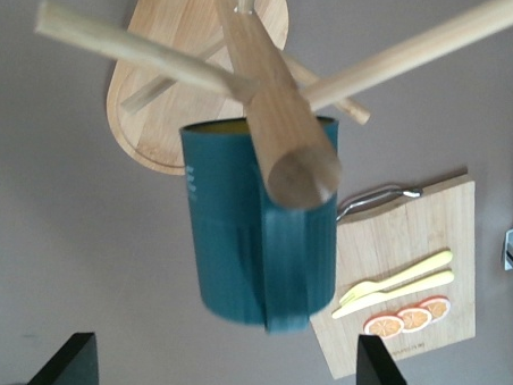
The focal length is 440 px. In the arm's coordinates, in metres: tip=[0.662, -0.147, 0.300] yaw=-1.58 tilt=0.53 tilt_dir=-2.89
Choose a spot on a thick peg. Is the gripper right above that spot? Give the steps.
Thick peg: pixel (288, 137)
Going straight down, the gripper lands at: (214, 258)
Offset right in the image ≈ 0.024 m
Offset up in the image ≈ 0.081 m
Image right, in the arm's axes = (cos(yaw), sin(yaw)) = (cos(-1.58), sin(-1.58)) = (-0.009, -1.000)
Image up, in the arm's axes = (-sin(yaw), cos(yaw)) = (1.000, -0.009)
Move = offset right × image right + offset up × image up = 0.024 × (-0.009, -1.000) + 0.081 × (1.000, -0.009) = (0.081, -0.025) m
Target = tip + move = (0.662, -0.147) + (0.081, -0.025) = (0.743, -0.172) m
Length of the move = √(0.081² + (-0.025)²) = 0.085 m
Lined up (within 0.02 m)? 0.085 ≥ 0.02, so no
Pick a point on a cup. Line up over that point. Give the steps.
Cup: pixel (251, 223)
Going straight down, the gripper lands at: (214, 258)
Offset right in the image ≈ 0.017 m
Offset up in the image ≈ 0.023 m
Image right, in the arm's axes = (cos(yaw), sin(yaw)) = (cos(-1.58), sin(-1.58)) = (-0.009, -1.000)
Image up, in the arm's axes = (-sin(yaw), cos(yaw)) = (1.000, -0.009)
Move = offset right × image right + offset up × image up = 0.017 × (-0.009, -1.000) + 0.023 × (1.000, -0.009) = (0.023, -0.017) m
Target = tip + move = (0.662, -0.147) + (0.023, -0.017) = (0.685, -0.164) m
Length of the move = √(0.023² + (-0.017)²) = 0.029 m
Already lined up (within 0.02 m)? 0.029 ≥ 0.02, so no
